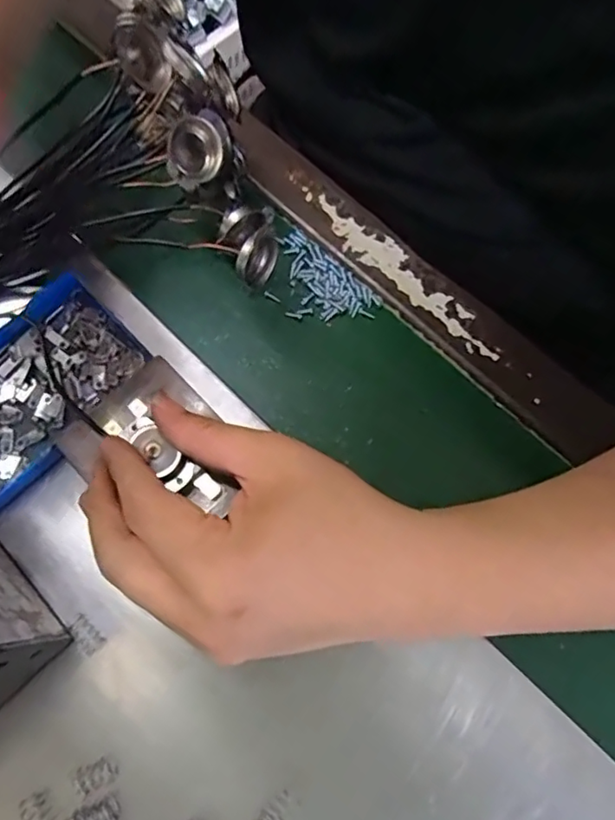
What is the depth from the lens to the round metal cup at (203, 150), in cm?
26.8
